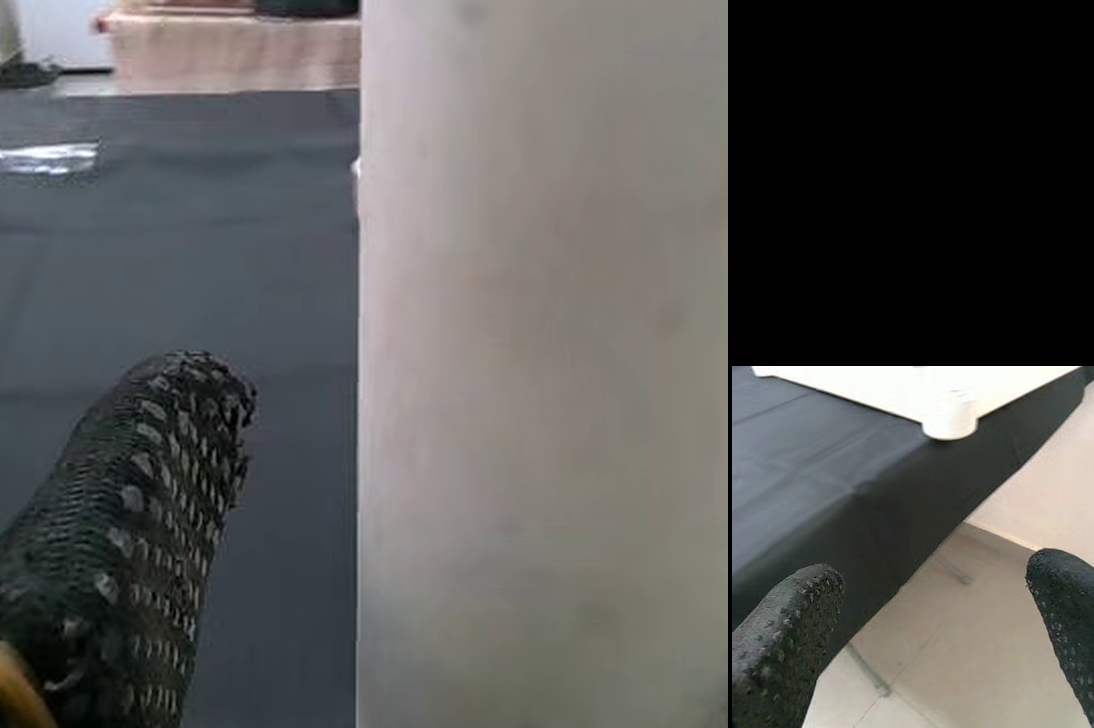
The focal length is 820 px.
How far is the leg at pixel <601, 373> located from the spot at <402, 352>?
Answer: approx. 0.014 metres
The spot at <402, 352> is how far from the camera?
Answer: approx. 0.059 metres
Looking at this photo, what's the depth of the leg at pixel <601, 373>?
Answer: approx. 0.052 metres
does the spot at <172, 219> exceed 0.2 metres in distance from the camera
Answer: yep
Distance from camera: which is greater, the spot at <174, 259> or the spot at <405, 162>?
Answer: the spot at <174, 259>
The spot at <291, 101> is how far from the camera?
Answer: approx. 0.800 metres
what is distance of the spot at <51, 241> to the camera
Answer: approx. 0.500 metres
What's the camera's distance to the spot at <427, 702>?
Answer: approx. 0.069 metres
